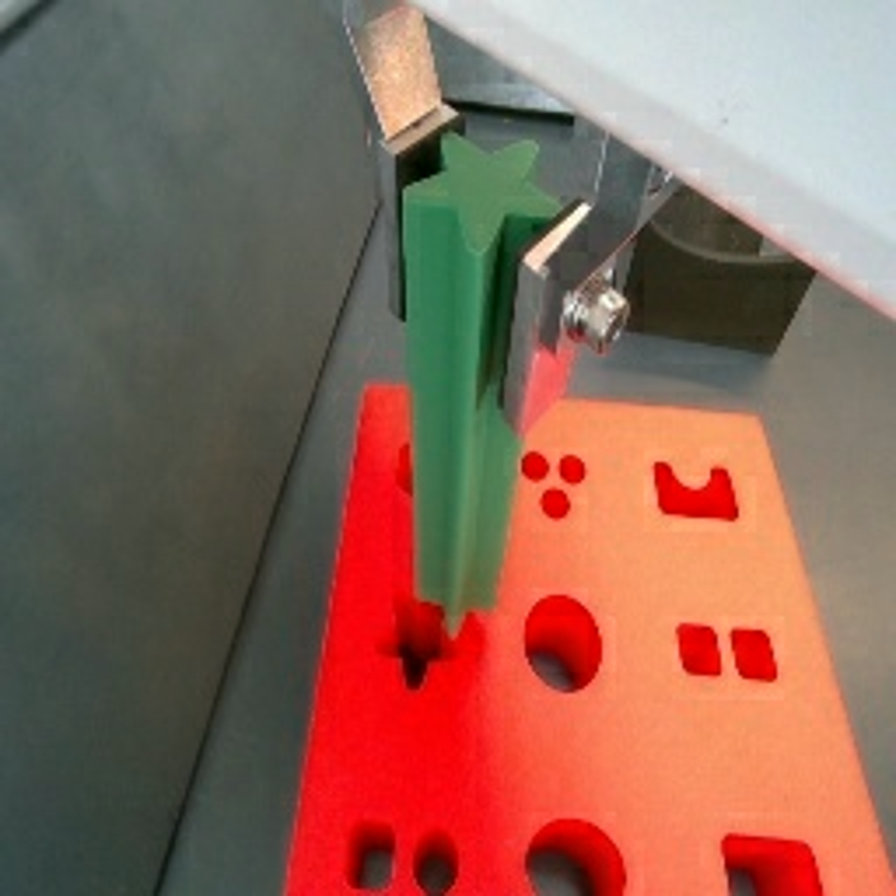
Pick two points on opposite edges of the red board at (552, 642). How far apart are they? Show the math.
Real size ≈ 22.7 cm
Edges: (327, 642), (824, 642)
Apparent size = 824 − 327 = 497 px
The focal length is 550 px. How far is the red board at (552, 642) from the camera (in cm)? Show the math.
Depth = focal length × real size ÷ apparent size = 550 × 22.7 ÷ 497 = 25.1 cm
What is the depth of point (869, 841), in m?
0.212
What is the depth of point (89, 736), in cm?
23.2
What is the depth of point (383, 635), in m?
0.251
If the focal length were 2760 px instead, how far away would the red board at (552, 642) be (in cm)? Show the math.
Depth = focal length × real size ÷ apparent size = 2760 × 22.7 ÷ 497 = 126.1 cm
